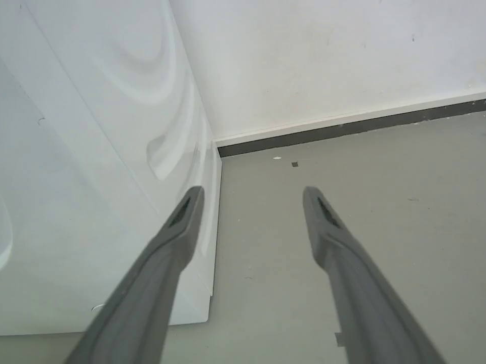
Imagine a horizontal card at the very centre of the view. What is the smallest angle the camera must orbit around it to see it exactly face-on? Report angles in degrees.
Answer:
49 degrees
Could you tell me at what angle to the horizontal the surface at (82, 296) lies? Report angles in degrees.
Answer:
89 degrees
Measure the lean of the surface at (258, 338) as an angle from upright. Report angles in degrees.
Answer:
90 degrees
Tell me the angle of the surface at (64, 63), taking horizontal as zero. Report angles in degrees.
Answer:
89 degrees
